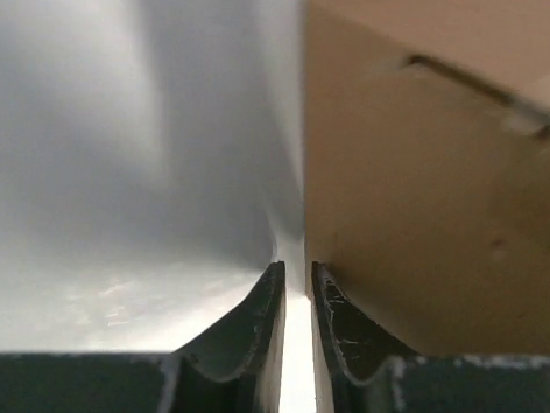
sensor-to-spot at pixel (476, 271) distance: 9.1 cm.
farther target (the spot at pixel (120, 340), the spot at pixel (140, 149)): The spot at pixel (120, 340).
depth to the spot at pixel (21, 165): 9.4 cm.
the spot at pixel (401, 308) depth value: 11.9 cm.
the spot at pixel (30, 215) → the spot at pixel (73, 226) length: 1.0 cm.
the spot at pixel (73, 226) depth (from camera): 10.8 cm.
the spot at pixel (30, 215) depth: 10.1 cm.
